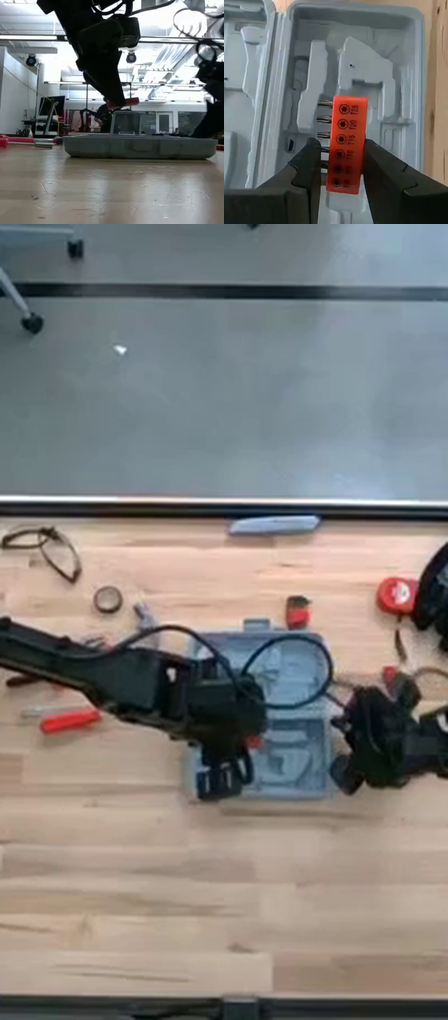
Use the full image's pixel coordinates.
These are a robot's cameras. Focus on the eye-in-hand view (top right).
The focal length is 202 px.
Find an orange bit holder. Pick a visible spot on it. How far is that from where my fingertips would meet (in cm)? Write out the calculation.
Where the fingertips would meet: pixel (340, 149), depth ≈ 11.0 cm
Orange bit holder: pixel (346, 143), depth ≈ 9.4 cm
Forward = object depth − fingertip depth = 9.4 − 11.0 = -1.6 cm
Right of the fingertips ≈ 0.1 cm
Down from the fingertips ≈ -0.5 cm
Total distance = √(forward² + right² + down²) = √((-1.6)² + 0.1² + (-0.5)²) = 1.7 cm
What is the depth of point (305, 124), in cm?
16.4
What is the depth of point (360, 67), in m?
0.17
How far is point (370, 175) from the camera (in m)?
0.09
